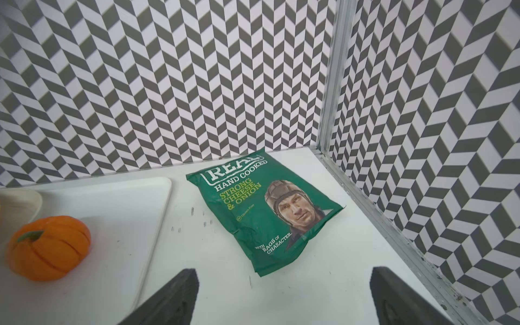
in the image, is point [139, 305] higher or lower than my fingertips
lower
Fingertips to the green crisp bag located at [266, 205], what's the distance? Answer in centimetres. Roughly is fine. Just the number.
22
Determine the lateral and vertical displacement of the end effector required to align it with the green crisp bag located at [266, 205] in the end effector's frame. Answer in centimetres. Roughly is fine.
1 to the left / 10 down
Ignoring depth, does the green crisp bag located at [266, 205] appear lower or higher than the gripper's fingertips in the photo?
higher
